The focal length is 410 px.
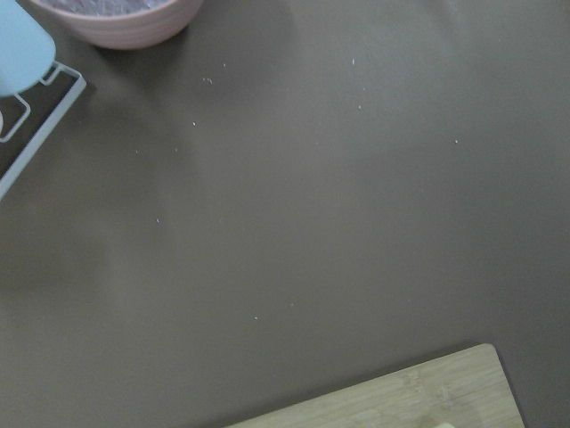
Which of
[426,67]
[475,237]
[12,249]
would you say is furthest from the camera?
[426,67]

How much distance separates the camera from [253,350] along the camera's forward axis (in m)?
0.377

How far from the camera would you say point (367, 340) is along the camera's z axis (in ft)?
1.277

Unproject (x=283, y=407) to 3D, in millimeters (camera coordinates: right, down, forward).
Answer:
(-2, 167, 362)

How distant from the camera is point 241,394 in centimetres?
36.6

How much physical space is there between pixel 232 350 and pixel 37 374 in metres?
0.167

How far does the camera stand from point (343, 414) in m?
0.354

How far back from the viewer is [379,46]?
0.485m

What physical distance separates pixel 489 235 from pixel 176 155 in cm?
33.3

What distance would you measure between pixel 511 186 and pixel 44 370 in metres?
0.491

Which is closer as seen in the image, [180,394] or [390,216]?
[180,394]

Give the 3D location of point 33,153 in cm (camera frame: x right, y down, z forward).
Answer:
(-24.9, -6.2, 40.9)

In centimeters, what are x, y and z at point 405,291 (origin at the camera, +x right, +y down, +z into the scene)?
(11.8, 7.3, 40.6)

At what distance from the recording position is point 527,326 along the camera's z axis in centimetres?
40.7

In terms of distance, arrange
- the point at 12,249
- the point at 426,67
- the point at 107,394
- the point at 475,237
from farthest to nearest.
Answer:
the point at 426,67 → the point at 475,237 → the point at 12,249 → the point at 107,394

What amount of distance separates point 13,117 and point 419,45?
449 millimetres

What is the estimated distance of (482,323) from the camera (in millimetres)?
404

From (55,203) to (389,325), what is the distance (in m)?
0.340

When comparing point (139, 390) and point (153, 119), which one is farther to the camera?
point (153, 119)

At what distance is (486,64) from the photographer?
49.2 cm

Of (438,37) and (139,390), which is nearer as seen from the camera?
(139,390)

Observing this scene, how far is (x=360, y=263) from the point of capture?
1.343 feet

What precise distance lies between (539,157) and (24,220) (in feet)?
1.772
